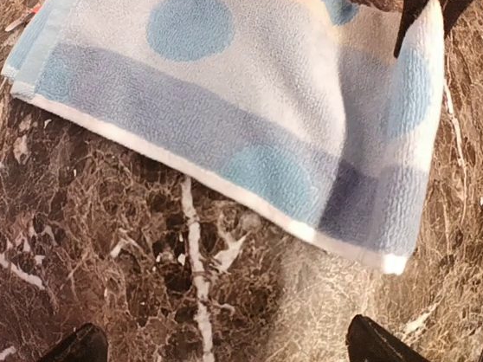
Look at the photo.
aim check on the towel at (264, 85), tolerance 3.7 cm
Answer yes or no.
Answer: no
Please estimate how far the towel lies ahead of the gripper tips along its pointing axis. (Unit: centimetres)
Answer: The approach depth from the fingertips to the towel is about 7.2 cm.
